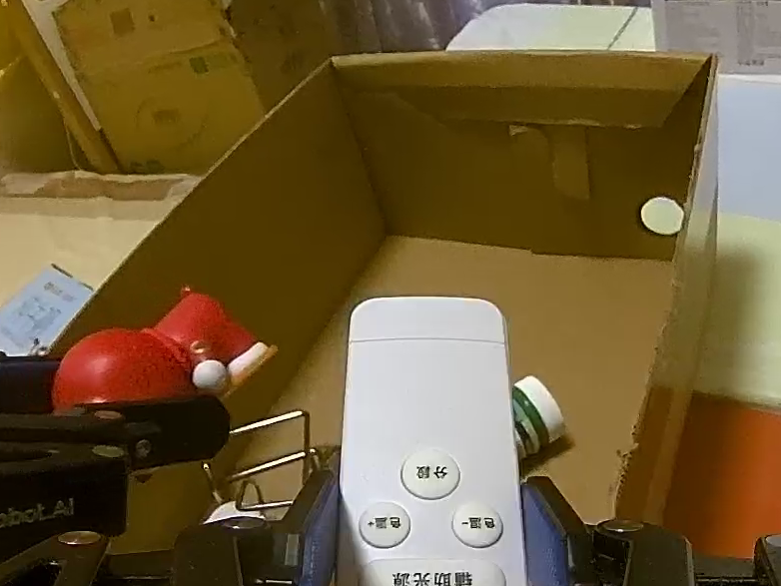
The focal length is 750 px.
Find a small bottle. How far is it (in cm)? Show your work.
Pixel: (536, 412)
Edge pixels: (532, 377), (545, 455)
Span in pixels = √((545 - 532)² + (455 - 377)²) = 79 px
Real span ≈ 3.6 cm
Depth = focal length × real span / span in pixels = 750 × 3.6 / 79 = 34.2 cm
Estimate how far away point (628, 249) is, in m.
0.407
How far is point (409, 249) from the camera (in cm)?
46.1
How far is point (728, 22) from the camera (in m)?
0.509
